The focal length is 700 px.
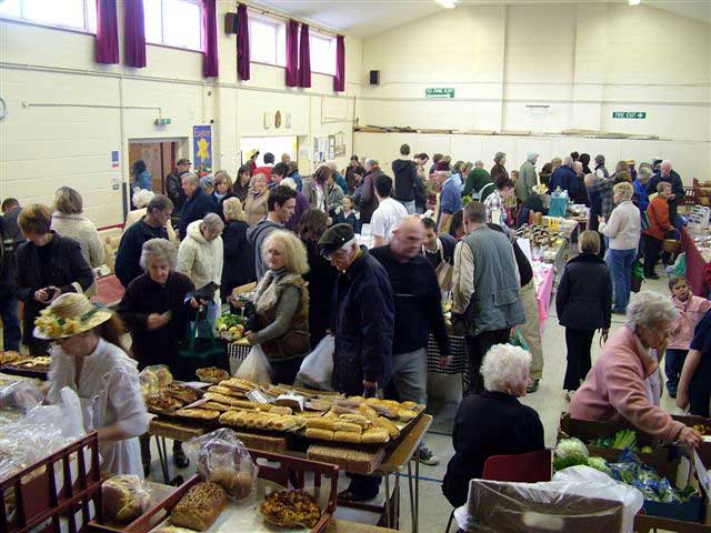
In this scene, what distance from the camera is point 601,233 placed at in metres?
9.08

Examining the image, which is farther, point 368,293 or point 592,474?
point 368,293

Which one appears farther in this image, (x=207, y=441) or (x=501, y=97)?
(x=501, y=97)

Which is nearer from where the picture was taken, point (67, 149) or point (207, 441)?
point (207, 441)

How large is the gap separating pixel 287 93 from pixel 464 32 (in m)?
5.64

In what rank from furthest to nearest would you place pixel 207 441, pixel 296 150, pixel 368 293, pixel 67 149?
pixel 296 150 > pixel 67 149 > pixel 368 293 > pixel 207 441

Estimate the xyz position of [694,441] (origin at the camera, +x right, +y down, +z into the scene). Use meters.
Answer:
(1.48, 0.76, 3.05)

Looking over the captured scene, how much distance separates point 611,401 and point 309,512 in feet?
5.33

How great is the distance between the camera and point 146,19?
9875mm

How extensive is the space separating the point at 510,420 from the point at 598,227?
795 cm

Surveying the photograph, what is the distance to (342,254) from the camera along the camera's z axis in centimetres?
364

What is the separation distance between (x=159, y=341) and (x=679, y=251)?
785cm

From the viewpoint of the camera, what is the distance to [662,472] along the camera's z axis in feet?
10.3

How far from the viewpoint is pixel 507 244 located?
480cm

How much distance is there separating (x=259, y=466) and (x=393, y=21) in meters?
16.4

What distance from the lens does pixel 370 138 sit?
18.4 metres

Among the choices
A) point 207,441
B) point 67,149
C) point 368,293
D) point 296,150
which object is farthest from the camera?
point 296,150

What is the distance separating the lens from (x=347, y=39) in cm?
1745

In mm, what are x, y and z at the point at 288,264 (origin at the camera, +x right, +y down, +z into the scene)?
(-384, -10, 3982)

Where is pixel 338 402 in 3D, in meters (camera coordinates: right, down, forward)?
(-0.08, 0.64, 3.30)

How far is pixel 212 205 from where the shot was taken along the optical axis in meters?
6.88

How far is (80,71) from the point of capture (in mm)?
8469

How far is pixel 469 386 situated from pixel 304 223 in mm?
1698
